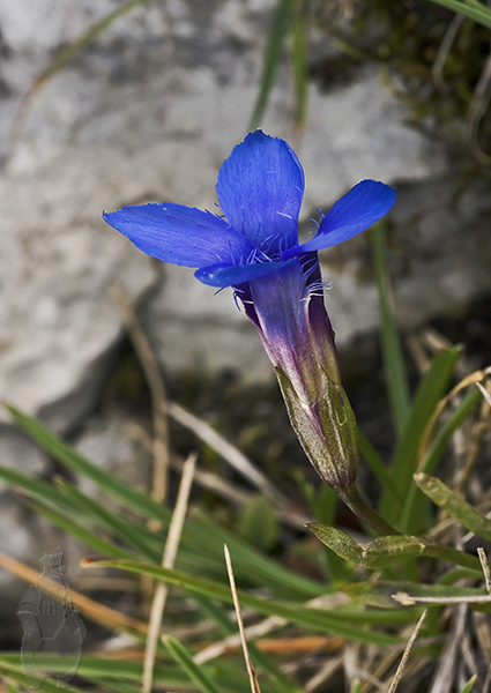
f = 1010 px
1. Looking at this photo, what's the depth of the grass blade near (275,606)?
About 14.9 centimeters.
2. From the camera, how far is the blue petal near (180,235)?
About 11.9 centimeters.
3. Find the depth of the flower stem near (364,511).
About 12.9 centimeters.
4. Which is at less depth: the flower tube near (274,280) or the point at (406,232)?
The flower tube near (274,280).
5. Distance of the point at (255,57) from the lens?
About 19.3 centimeters.
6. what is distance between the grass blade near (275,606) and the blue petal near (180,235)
About 6.1 centimeters.
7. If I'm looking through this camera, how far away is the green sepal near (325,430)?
About 12.5 centimeters.
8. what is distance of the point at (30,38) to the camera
About 19.3 centimeters.
